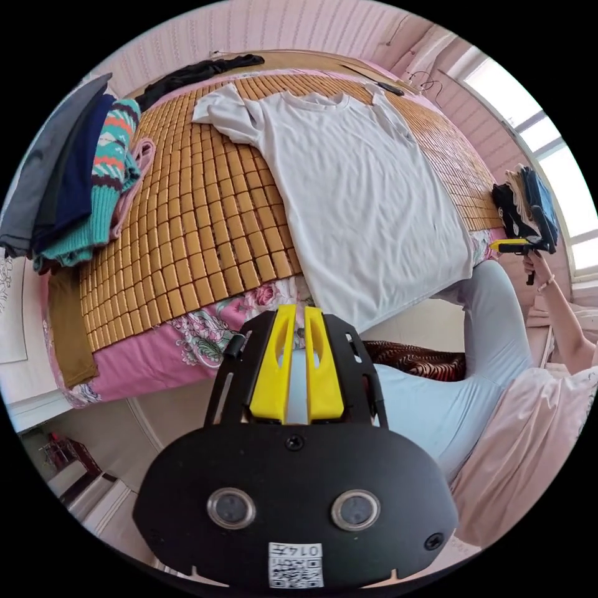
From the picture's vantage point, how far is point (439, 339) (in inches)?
37.01

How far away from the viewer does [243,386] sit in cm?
6.7

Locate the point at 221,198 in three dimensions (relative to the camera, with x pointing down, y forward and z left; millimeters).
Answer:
(-179, 245, 135)

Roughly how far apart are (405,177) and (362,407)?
1.547 ft

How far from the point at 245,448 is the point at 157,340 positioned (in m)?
0.283

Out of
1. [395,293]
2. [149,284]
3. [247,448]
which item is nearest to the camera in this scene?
[247,448]

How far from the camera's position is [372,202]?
281 mm

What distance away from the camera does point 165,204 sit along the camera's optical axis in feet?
0.743

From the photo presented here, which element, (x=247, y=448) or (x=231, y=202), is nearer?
(x=247, y=448)

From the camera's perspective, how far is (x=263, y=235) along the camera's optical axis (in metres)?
0.251

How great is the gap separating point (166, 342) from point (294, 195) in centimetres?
31.7

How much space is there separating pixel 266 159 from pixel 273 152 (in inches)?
0.74

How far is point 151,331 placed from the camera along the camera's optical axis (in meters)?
0.224

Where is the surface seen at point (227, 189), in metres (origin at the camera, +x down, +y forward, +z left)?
(-0.196, 0.245, 0.128)

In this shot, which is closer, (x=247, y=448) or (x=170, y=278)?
(x=247, y=448)

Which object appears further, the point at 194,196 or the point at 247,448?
the point at 194,196

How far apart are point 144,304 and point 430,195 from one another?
2.116 feet

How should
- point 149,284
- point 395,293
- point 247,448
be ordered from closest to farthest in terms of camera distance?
point 247,448 < point 149,284 < point 395,293

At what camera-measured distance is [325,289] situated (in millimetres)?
256

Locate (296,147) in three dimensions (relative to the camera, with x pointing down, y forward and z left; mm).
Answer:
(-311, 264, 12)

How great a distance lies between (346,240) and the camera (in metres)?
0.268

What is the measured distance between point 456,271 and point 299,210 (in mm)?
407

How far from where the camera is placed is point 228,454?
0.133 feet
